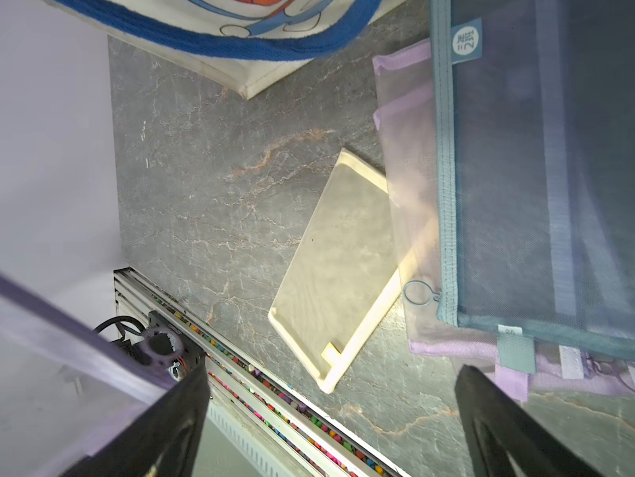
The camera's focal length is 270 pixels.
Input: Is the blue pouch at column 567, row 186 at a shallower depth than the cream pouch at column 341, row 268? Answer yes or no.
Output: yes
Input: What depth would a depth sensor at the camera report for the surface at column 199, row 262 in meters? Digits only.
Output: 0.448
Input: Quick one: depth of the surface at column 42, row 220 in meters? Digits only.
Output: 0.580
